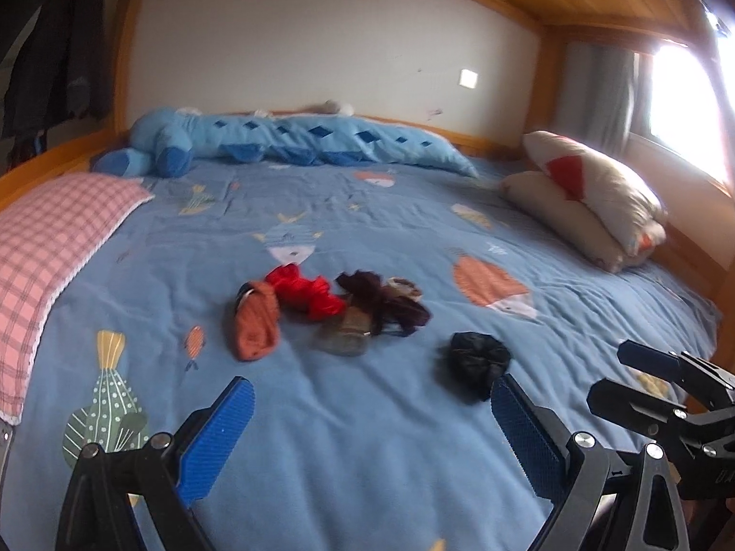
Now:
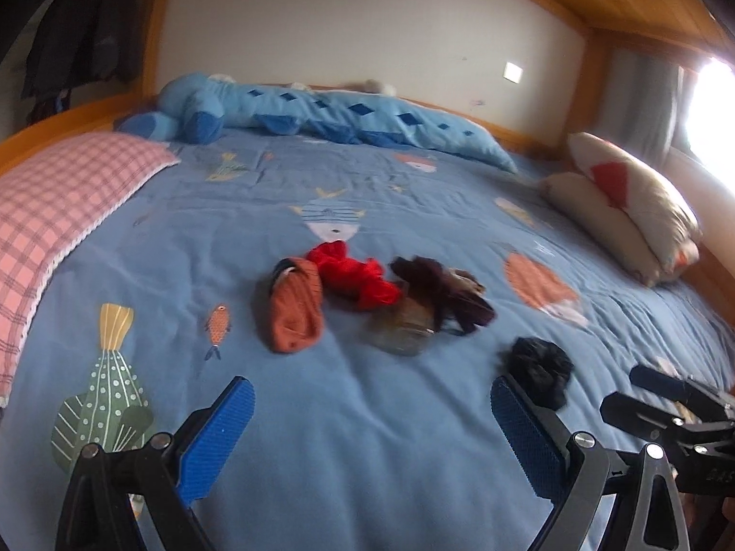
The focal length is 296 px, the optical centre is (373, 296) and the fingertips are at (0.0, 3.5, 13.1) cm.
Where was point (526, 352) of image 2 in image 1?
[462, 345]
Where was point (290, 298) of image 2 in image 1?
[251, 315]
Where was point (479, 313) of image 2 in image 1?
[413, 315]
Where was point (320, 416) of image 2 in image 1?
[278, 410]
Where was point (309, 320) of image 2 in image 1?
[267, 333]
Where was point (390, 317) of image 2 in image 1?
[337, 325]
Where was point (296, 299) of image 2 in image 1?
[255, 316]
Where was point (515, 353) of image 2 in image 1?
[453, 348]
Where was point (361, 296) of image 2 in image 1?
[310, 309]
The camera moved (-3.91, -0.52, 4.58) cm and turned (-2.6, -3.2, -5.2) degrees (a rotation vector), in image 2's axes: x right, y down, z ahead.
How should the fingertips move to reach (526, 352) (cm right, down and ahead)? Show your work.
In image 1: (462, 345)
Lens distortion: too large to triangulate
Depth by eye ≈ 25.3 cm
Right of the camera ≈ 14.6 cm
Down from the camera ≈ 5.3 cm
Offset = (right, down, depth) - fingertips = (14.6, 5.3, 25.3) - (0.0, 3.5, 13.1) = (14.6, 1.8, 12.2) cm
If I closed now, would that point be between the fingertips? no
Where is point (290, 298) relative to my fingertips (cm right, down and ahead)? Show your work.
In image 1: (251, 315)
Lens distortion: too large to triangulate
Depth by eye ≈ 24.8 cm
Right of the camera = (x - centre x) · depth / focal length = (290 - 373) · 24.8 / 296 = -7.0 cm
Down from the camera = (y - centre y) · depth / focal length = (298 - 296) · 24.8 / 296 = 0.2 cm
Offset = (right, down, depth) - fingertips = (-7.0, 0.2, 24.8) - (0.0, 3.5, 13.1) = (-7.0, -3.3, 11.7) cm
If I closed now, would that point be between the fingertips? no
